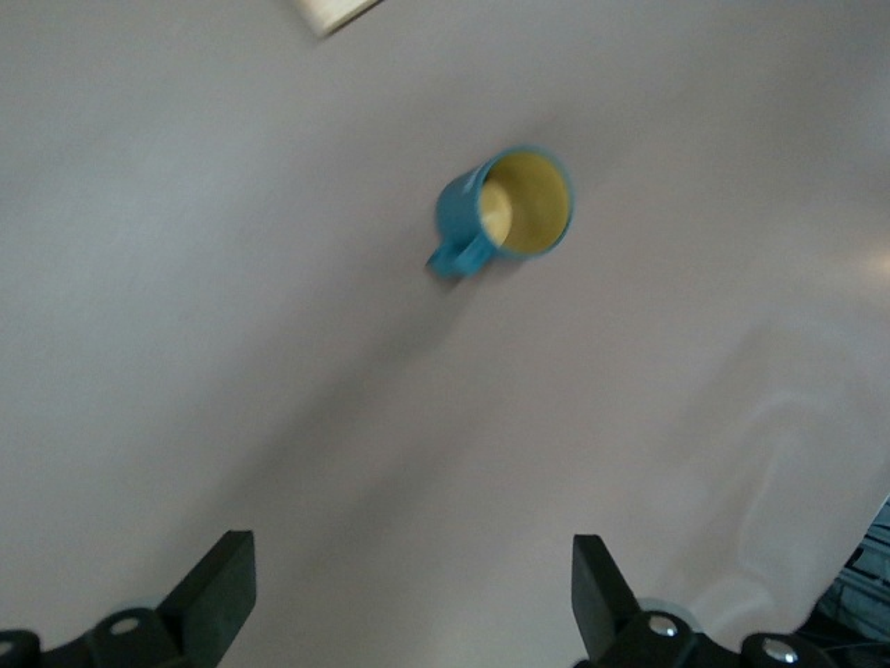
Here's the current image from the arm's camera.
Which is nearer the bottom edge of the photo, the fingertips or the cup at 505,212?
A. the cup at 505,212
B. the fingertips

B.

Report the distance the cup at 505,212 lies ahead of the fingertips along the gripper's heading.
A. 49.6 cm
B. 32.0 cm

B.

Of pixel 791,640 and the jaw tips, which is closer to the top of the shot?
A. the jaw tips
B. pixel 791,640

A.

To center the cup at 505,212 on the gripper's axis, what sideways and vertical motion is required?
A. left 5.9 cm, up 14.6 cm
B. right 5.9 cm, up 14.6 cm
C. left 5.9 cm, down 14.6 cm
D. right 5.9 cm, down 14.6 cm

B.

